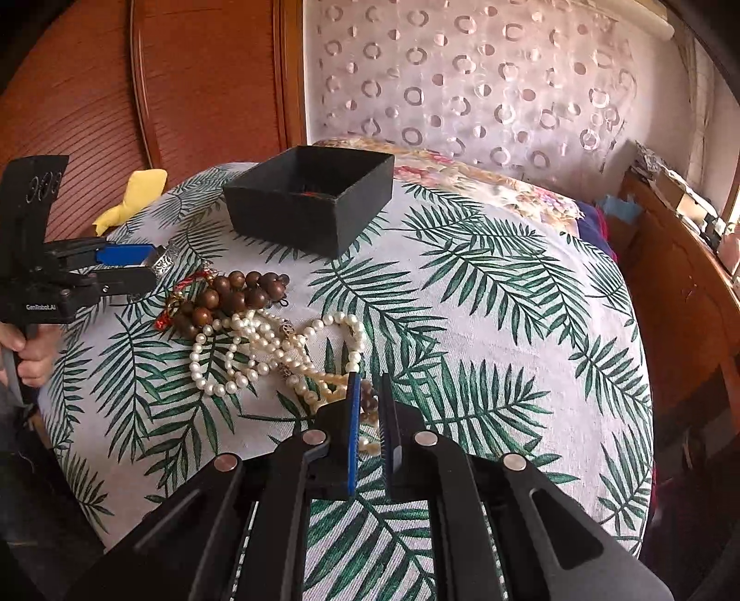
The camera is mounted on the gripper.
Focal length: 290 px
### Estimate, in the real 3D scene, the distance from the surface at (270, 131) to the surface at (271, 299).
I get 1306 millimeters.

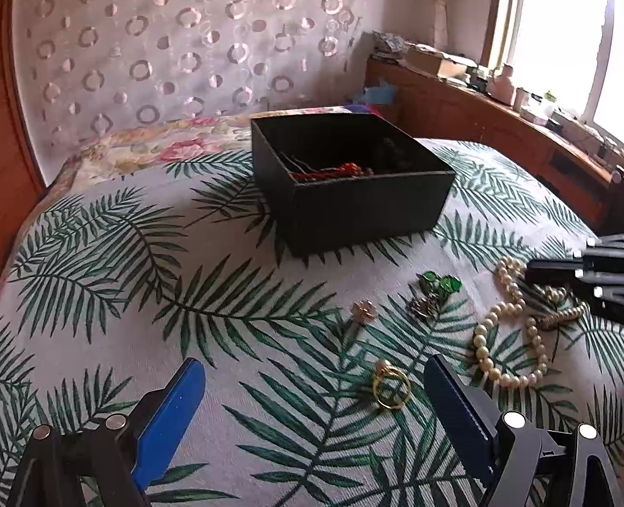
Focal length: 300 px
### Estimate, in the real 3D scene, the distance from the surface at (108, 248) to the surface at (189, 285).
I get 90 millimeters.

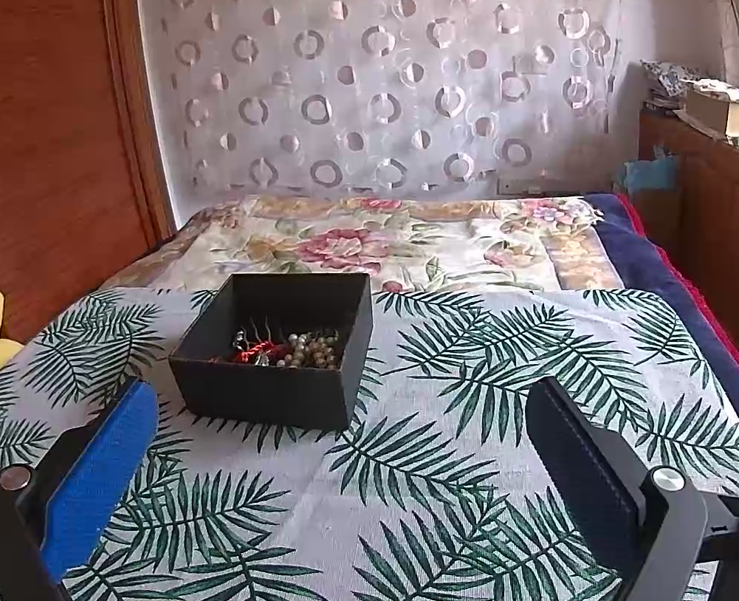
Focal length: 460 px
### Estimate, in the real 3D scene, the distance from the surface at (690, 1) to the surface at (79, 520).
I get 2603 millimeters.

